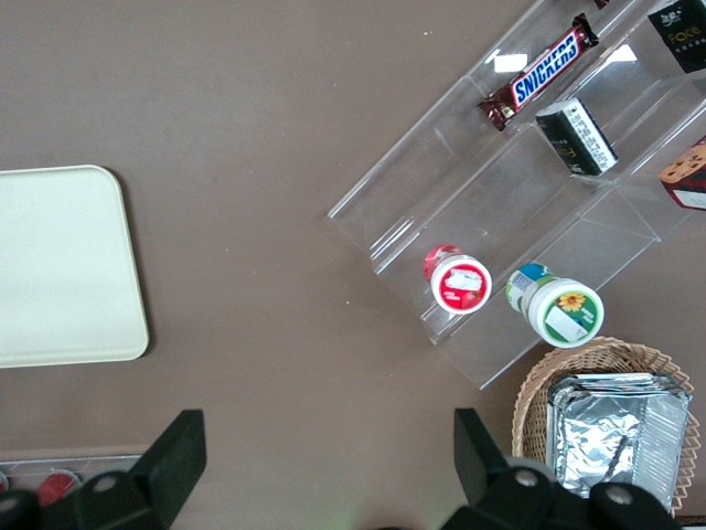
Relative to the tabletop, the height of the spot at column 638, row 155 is 14.1 centimeters.
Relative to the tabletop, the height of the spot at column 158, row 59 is 0.0 centimeters.
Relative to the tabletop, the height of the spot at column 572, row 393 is 7.2 centimeters.
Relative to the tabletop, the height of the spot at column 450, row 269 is 17.0 centimeters.
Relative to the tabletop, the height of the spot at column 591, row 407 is 6.1 centimeters.
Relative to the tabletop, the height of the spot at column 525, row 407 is 5.4 centimeters.
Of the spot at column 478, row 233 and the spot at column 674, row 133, the spot at column 478, row 233 is lower.
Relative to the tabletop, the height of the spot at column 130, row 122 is 0.0 centimeters.
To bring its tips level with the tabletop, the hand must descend 41.5 centimeters.
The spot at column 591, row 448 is 5.1 centimeters above the tabletop.
